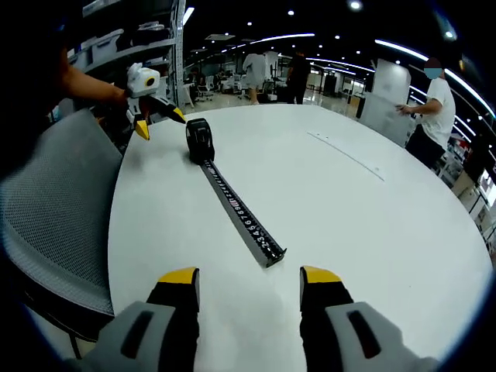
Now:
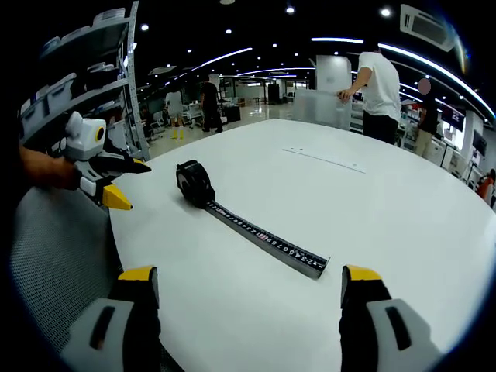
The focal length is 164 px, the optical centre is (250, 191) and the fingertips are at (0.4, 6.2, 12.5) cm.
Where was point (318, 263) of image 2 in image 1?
[273, 250]
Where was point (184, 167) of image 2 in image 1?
[191, 123]
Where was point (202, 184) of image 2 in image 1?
[202, 141]
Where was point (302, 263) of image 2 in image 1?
[256, 243]
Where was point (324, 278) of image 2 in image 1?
[274, 270]
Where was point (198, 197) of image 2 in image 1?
[197, 152]
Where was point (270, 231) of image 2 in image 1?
[243, 200]
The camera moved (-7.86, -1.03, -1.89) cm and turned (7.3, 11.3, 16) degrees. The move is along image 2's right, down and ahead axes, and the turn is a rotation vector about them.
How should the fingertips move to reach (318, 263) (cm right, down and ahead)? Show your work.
In image 1: (273, 250)
Lens distortion: too large to triangulate
Depth by eye ≈ 19.0 cm
Right of the camera ≈ 9.1 cm
Down from the camera ≈ 9.5 cm
From the fingertips = (right, down, depth) - fingertips = (9.1, 9.5, 19.0) - (0.4, 6.2, 12.5) = (8.7, 3.3, 6.5) cm
If I closed now, would that point be between the fingertips? no
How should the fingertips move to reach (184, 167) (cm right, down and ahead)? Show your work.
In image 1: (191, 123)
Lens distortion: too large to triangulate
Depth by eye ≈ 30.5 cm
Right of the camera ≈ -13.1 cm
Down from the camera ≈ -4.8 cm
From the fingertips = (right, down, depth) - fingertips = (-13.1, -4.8, 30.5) - (0.4, 6.2, 12.5) = (-13.5, -11.0, 18.0) cm
If I closed now, would that point be between the fingertips? no
